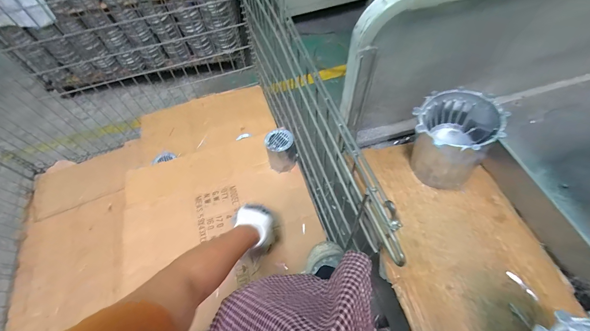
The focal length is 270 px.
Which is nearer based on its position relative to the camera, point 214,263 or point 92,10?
point 214,263

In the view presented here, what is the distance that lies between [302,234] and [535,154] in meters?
0.55

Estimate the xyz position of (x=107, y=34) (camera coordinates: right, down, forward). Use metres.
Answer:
(-0.898, -0.625, 1.281)

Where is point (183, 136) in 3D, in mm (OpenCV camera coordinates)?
(-483, -124, 1164)

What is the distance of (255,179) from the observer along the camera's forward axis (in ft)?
2.86

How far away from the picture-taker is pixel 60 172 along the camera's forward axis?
124.0 cm

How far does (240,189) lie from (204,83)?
1.00m

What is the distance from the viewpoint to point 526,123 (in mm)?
396

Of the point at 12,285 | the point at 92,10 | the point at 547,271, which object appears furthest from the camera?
the point at 92,10

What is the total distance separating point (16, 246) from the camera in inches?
43.45

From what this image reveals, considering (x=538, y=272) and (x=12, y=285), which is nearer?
(x=538, y=272)

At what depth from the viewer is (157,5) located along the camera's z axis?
4.067 ft

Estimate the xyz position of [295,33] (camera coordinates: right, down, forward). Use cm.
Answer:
(0.5, -75.8, 153.9)

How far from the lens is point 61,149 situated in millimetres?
1288

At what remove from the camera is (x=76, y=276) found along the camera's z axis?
100.3cm

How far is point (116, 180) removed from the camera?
120.9 cm

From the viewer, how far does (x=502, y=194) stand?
1.295 feet

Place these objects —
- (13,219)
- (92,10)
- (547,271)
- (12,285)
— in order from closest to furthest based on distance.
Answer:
(547,271)
(12,285)
(92,10)
(13,219)

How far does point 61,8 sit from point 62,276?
1057mm

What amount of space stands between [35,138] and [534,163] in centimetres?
207.2

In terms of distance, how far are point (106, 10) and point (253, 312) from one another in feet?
4.71

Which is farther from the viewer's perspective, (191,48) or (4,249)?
(191,48)

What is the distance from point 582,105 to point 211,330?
65.8cm
